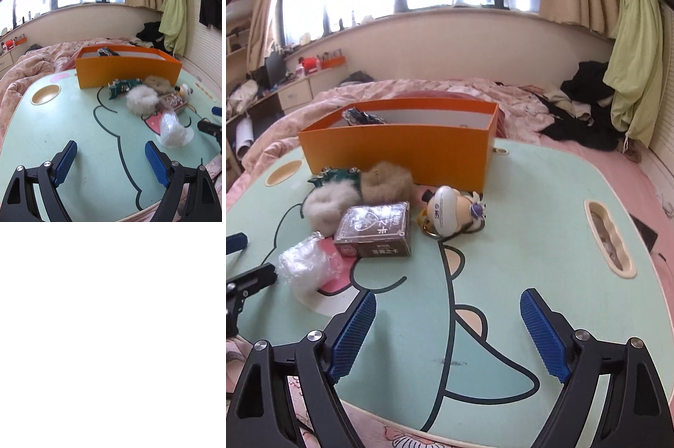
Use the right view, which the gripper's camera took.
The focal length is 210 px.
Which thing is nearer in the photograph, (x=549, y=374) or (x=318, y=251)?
(x=549, y=374)

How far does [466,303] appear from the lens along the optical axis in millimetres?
127

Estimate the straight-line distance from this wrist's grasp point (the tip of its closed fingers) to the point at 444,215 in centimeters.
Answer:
5.2

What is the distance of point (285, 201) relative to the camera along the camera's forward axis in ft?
0.687

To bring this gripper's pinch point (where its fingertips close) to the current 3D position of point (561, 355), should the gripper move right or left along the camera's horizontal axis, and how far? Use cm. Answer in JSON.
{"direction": "right", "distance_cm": 4.1}

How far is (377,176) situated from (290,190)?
0.517 ft

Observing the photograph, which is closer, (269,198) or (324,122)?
(269,198)

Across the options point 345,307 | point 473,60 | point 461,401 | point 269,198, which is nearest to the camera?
point 461,401

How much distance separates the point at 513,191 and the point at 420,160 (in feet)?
0.325

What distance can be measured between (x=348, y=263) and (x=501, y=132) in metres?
0.333

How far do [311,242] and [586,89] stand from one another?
1.290 meters

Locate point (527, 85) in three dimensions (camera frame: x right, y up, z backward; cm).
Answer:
(48.9, 88.6, -107.4)

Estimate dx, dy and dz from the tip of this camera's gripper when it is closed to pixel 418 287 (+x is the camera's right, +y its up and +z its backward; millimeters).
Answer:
(-21, 1, -8)

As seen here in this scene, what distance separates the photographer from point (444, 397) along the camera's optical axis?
8.4 centimetres

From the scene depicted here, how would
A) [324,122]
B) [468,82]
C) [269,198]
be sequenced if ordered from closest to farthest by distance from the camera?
[269,198]
[324,122]
[468,82]

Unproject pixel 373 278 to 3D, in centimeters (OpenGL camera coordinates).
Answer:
(-5.4, -3.8, -13.9)

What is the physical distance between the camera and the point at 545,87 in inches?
40.70

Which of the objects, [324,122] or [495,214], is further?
[324,122]

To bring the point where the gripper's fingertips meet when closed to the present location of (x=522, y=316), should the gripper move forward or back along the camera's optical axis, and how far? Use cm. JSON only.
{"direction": "back", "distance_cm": 2.0}

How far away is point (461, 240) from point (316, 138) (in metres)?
0.208

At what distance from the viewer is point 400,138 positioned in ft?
0.597

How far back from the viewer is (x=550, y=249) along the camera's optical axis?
15.8 centimetres

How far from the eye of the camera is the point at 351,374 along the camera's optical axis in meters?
0.089

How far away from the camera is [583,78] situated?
76.5 cm

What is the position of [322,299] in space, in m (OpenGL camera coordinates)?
(-0.091, -0.053, -0.124)

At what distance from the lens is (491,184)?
222 millimetres

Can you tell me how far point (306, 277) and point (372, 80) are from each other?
1.618 m
